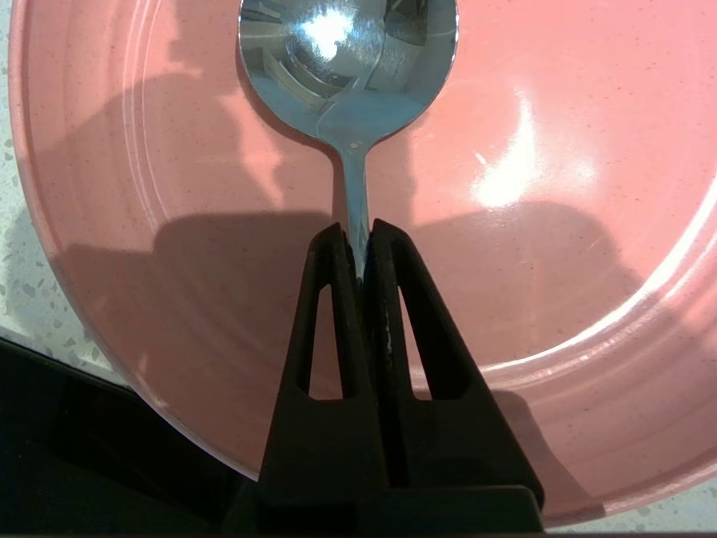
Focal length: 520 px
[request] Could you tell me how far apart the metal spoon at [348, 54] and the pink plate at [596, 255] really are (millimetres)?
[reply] 78
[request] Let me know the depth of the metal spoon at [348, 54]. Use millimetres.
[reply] 126
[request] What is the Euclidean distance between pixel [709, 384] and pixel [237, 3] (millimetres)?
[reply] 143
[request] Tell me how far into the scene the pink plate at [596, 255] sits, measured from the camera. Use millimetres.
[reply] 133
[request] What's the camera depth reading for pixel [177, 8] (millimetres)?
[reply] 128
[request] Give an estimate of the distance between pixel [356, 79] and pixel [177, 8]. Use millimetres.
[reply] 50
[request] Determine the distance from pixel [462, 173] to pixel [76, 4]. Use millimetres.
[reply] 103
